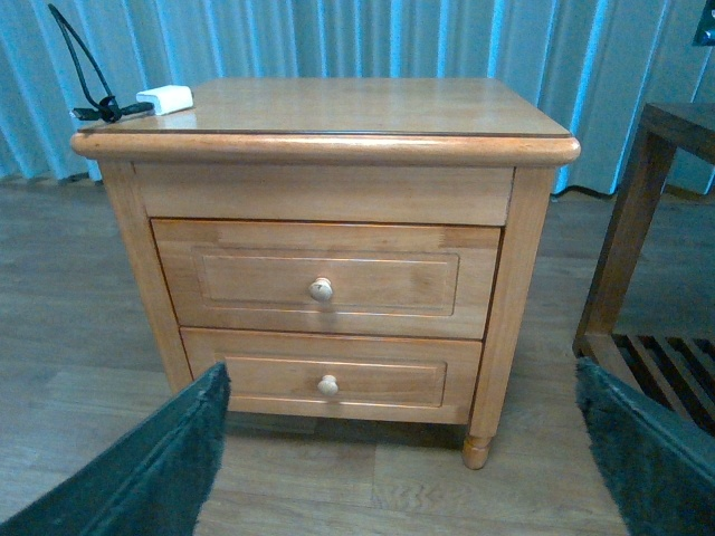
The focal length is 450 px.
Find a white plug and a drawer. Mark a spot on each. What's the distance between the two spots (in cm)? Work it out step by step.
White plug: pixel (170, 99), depth ≈ 48.5 cm
Drawer: pixel (400, 279), depth ≈ 48.8 cm
Difference across the image ≈ 32.1 cm
Depth difference = 48.8 − 48.5 = 0.3 cm
Distance = √(difference across the image² + depth difference²) = √(32.1² + 0.3²) = 32.1 cm
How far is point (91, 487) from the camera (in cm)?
6.5
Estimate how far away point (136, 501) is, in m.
0.069
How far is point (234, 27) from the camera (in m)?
1.476
